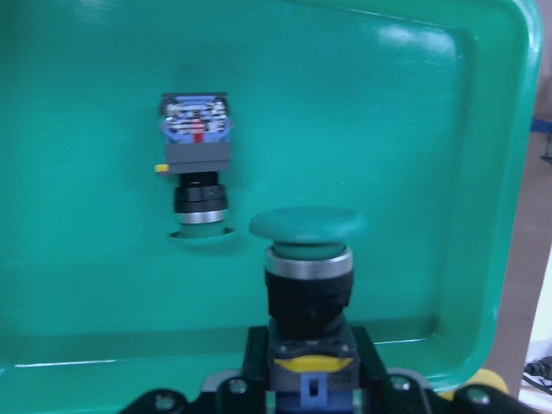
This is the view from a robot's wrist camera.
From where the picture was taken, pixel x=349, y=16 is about 237 mm away.
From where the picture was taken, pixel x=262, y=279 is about 252 mm away.
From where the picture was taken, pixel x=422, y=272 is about 281 mm away.
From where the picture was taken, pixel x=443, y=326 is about 289 mm away.
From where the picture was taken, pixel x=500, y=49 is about 241 mm away.
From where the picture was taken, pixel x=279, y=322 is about 133 mm away.
